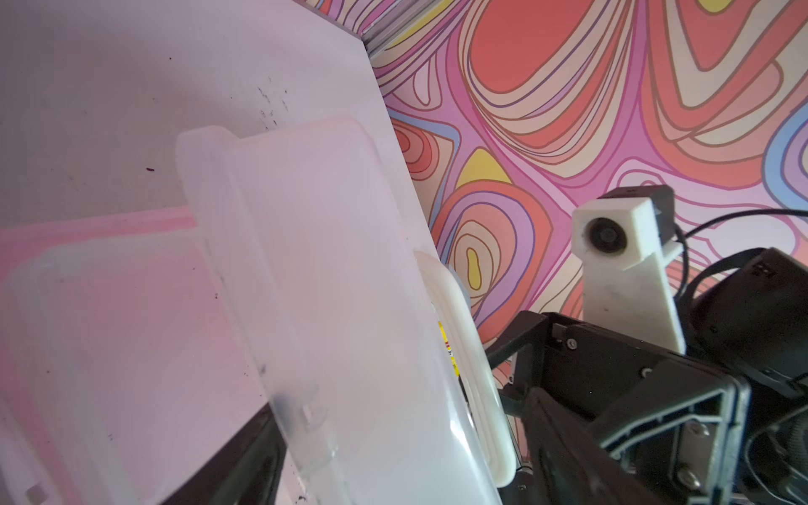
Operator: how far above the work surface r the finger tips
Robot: The fingertips are 7.7 inches off the work surface.
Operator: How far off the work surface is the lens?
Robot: The camera is 10.2 inches above the work surface.
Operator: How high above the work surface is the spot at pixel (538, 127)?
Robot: Relative to the work surface, the height of the spot at pixel (538, 127) is 9.8 inches.
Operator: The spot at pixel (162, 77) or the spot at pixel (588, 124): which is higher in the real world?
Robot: The one that's higher is the spot at pixel (588, 124).
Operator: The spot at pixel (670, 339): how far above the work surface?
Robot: Measured up from the work surface, the spot at pixel (670, 339) is at 11.2 inches.
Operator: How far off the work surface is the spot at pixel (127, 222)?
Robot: Measured up from the work surface, the spot at pixel (127, 222) is at 0.0 inches.
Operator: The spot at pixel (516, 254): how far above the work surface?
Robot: Relative to the work surface, the height of the spot at pixel (516, 254) is 5.5 inches.
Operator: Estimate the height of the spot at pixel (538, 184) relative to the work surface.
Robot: Relative to the work surface, the height of the spot at pixel (538, 184) is 8.6 inches.
